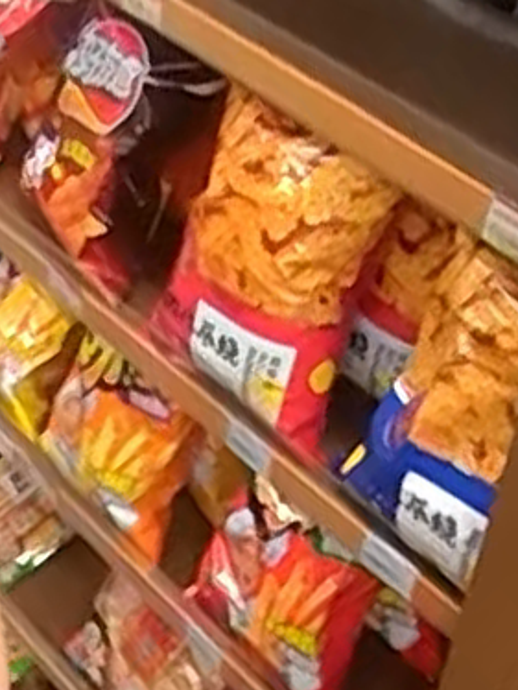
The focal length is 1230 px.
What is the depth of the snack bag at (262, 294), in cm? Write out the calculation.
Endpoints: (236, 85), (314, 459)
Real size ≈ 23.3 cm
Size in the image = sqrt((314 - 236)^2 + (459 - 85)^2) = 382 px
Distance = focal length * real size / size in the image = 1230 * 23.3 / 382 = 75.0 cm
